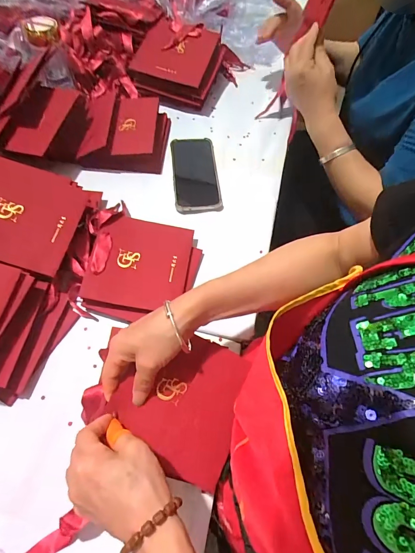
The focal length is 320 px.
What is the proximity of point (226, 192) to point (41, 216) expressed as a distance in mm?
328

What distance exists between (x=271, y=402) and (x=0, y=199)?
427 mm

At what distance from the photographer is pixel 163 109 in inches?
25.09

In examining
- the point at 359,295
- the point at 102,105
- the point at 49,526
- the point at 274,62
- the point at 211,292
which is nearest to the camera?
the point at 359,295

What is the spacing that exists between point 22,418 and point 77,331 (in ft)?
0.41

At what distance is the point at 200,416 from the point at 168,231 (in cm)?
27.3

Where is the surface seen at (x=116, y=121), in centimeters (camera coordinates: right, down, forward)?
(-16.3, -27.9, 57.2)

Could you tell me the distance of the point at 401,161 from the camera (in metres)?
0.50

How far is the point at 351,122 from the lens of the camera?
0.58 metres

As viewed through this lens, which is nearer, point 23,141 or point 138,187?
point 23,141

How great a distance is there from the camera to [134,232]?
478 mm

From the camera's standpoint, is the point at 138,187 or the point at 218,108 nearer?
the point at 138,187

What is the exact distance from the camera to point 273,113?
2.149ft

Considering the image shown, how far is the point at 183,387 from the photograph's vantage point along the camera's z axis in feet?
1.15

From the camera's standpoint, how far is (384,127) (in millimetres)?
538

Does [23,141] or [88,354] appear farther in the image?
[23,141]

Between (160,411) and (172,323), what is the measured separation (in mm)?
103

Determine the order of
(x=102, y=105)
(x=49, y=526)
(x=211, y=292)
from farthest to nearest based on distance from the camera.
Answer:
(x=102, y=105) > (x=49, y=526) > (x=211, y=292)

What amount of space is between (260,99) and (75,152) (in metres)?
0.41

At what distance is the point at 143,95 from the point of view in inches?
24.91

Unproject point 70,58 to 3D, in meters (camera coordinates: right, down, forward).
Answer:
(-0.257, -0.410, 0.597)

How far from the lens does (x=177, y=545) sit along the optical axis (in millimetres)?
229

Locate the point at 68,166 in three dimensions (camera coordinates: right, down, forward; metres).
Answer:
(-0.244, -0.193, 0.558)
